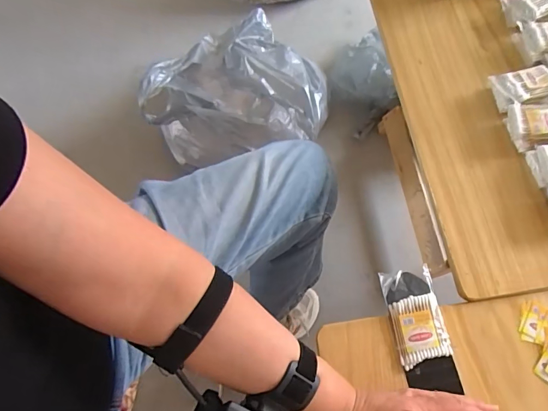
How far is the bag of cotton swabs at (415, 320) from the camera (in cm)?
48.3
